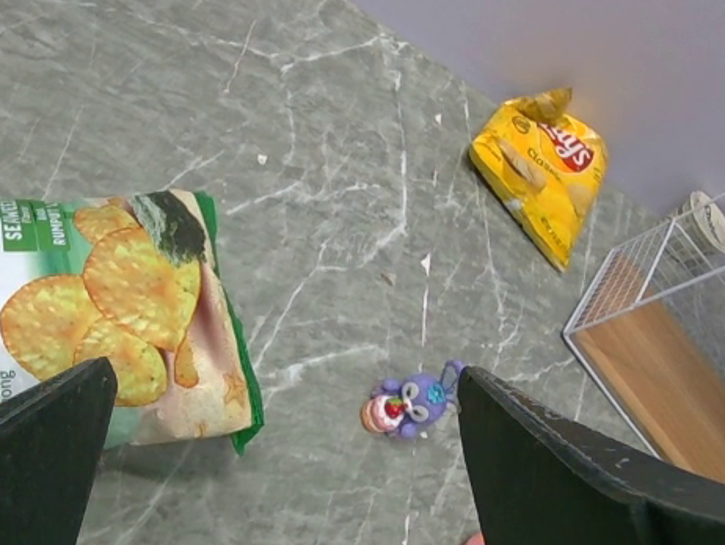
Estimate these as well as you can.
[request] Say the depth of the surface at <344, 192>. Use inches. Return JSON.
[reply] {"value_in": 21.6}
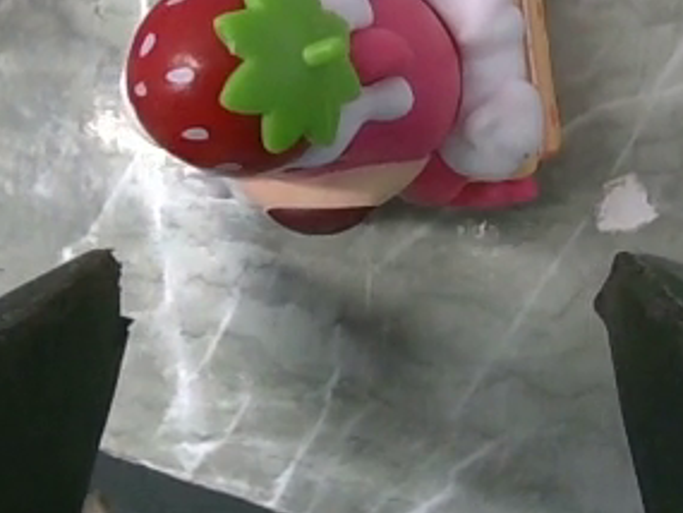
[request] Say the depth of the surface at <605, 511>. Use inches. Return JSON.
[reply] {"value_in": 6.3}
